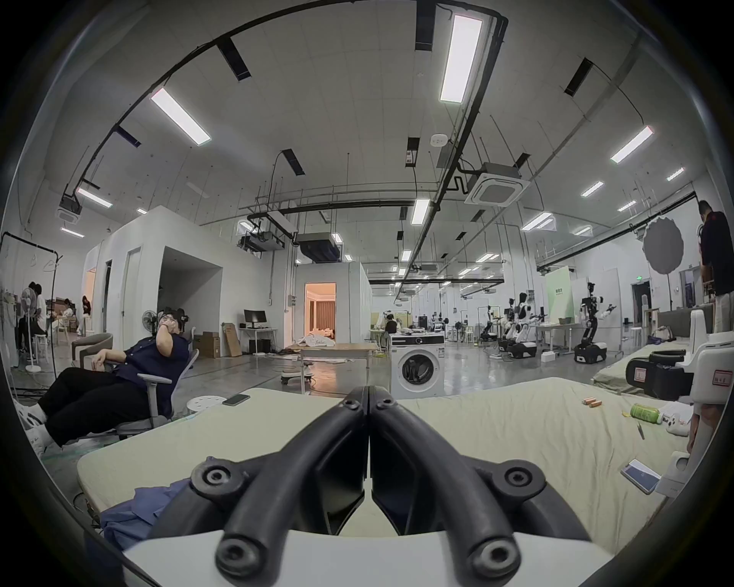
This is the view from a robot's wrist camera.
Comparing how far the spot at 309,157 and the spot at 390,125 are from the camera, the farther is the spot at 309,157.
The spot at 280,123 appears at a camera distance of three hundred seventy-two centimetres.
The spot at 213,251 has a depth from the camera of four hundred fifty-five centimetres.
